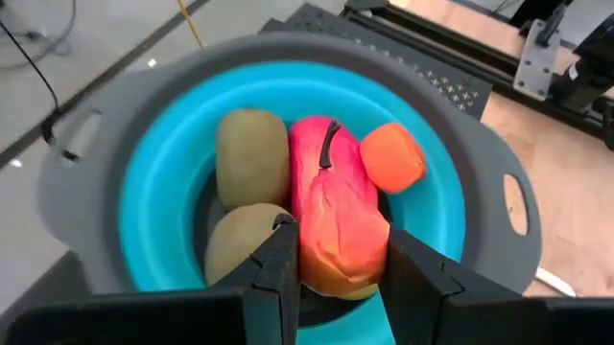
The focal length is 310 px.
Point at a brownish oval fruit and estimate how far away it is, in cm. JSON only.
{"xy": [252, 156], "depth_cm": 18.0}
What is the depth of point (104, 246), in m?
0.130
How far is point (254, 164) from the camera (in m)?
0.180
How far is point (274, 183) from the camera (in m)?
0.185
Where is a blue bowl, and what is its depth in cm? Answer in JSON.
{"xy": [295, 89], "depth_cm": 21.3}
